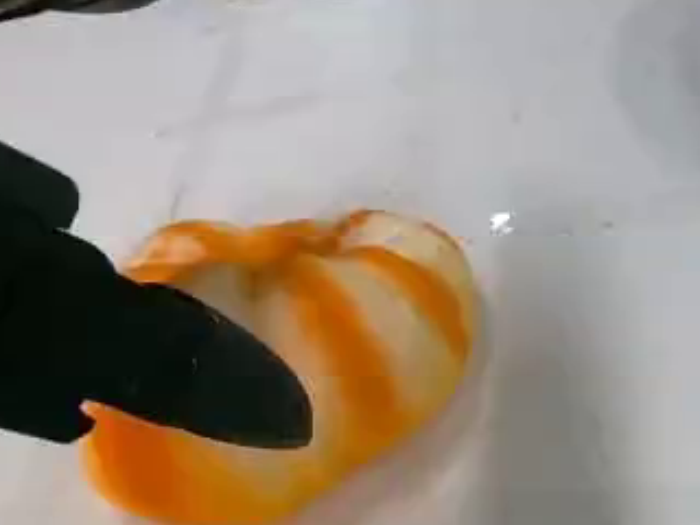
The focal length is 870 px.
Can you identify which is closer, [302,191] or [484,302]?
[484,302]

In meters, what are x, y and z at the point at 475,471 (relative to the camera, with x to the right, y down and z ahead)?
(0.027, 0.045, 0.200)

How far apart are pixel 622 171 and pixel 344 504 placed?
0.413 feet

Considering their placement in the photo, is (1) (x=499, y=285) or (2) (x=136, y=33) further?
(2) (x=136, y=33)

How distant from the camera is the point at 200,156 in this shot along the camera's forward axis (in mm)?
330

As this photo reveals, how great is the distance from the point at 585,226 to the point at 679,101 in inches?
2.35

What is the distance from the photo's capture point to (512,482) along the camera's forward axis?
19.6cm

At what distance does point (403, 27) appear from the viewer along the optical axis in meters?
0.359

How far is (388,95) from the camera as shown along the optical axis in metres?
0.325

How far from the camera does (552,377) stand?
8.37 inches

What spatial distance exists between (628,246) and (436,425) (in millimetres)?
72

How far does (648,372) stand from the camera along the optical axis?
20.7cm

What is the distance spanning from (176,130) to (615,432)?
21.9 cm

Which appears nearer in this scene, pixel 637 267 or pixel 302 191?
pixel 637 267

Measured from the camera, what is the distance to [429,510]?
19.6 centimetres

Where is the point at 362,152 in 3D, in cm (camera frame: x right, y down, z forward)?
(0.4, -3.9, 30.1)

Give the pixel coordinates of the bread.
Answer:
(318, 342)

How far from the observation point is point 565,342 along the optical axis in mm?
219
